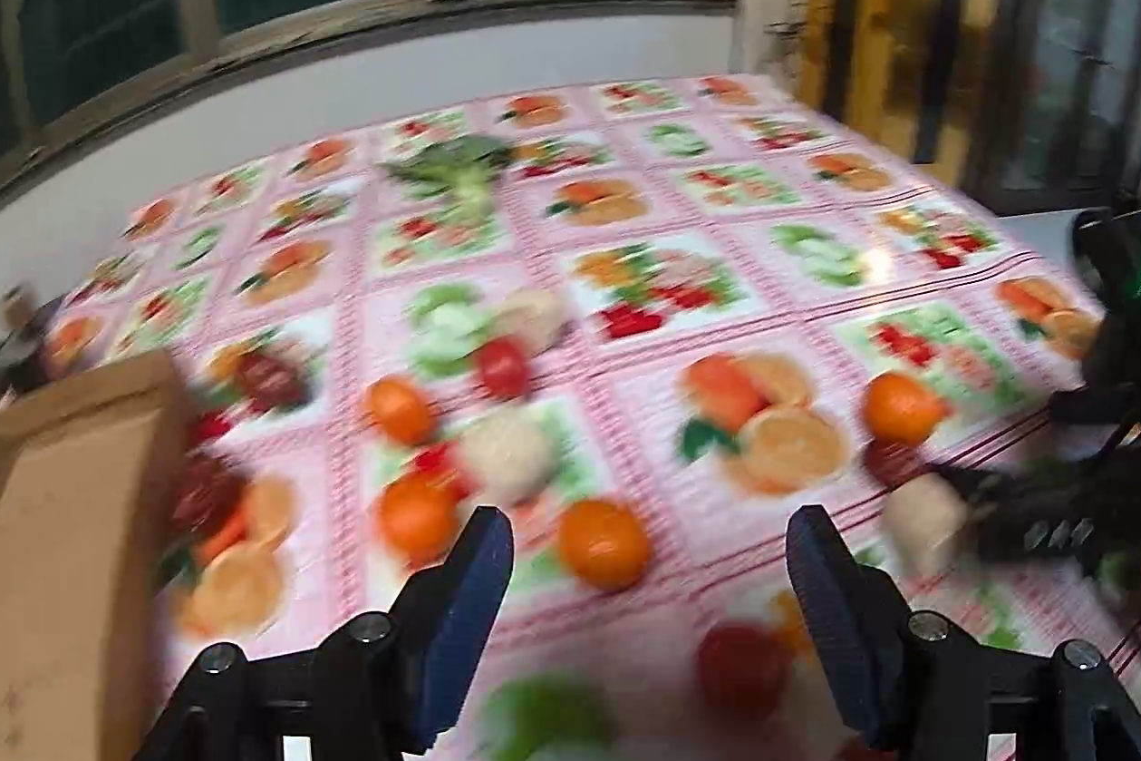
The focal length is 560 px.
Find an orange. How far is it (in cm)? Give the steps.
Pixel: (603, 541)
Edges: (568, 507), (640, 579)
Size in the image = √((640 - 568)² + (579 - 507)²) = 102 px
True size ≈ 3.5 cm
Depth = focal length · true size / size in the image = 560 · 3.5 / 102 = 19.2 cm
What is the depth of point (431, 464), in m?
0.227
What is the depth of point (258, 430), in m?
0.236
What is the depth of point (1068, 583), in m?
0.172
